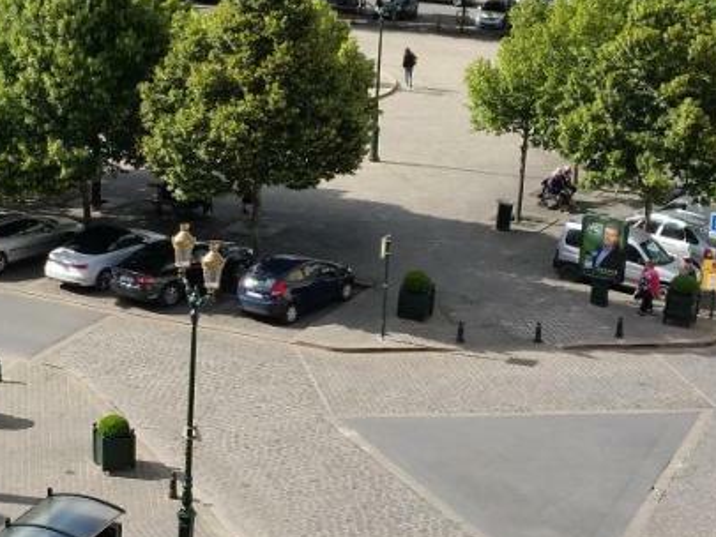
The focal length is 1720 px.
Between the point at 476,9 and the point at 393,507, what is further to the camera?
the point at 476,9

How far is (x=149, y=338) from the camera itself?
34459 mm

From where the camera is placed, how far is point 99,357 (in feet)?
109

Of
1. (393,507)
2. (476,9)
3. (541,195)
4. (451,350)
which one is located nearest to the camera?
(393,507)

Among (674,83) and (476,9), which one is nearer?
(674,83)

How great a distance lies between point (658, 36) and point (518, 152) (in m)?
13.2

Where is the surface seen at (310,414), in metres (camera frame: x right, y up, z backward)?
(-0.88, -2.60, -31.18)

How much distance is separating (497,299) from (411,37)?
34454 millimetres

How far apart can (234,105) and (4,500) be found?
12.1 metres

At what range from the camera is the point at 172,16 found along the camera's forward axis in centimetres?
3965

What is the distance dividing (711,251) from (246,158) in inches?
421

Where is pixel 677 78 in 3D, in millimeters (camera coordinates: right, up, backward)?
(6913, 4161, -38234)

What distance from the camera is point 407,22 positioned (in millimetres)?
74163

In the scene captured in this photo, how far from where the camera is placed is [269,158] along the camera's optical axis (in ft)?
121

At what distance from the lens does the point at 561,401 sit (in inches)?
1283

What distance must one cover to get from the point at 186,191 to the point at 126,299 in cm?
296

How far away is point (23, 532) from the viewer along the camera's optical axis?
22701 millimetres

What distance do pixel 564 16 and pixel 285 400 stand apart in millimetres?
15682

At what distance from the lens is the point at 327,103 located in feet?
122

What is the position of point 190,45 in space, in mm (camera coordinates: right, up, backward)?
(-3640, 4851, -37047)

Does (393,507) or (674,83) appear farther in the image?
(674,83)

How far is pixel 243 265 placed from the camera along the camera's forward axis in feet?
125

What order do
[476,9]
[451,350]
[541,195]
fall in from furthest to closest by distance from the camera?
[476,9]
[541,195]
[451,350]
